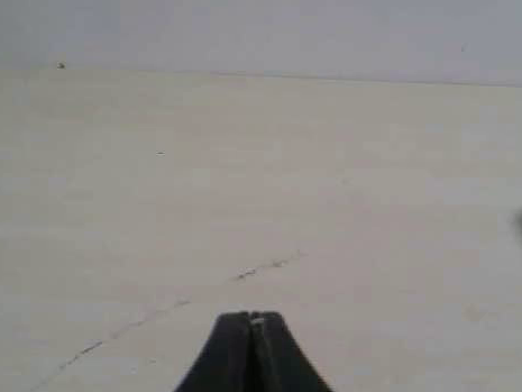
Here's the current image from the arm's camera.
What's the spacing between the jaw tips and the faint dark scratch near (x=268, y=266)? A rough figure will do. Don't use digits.
Answer: twenty-seven centimetres
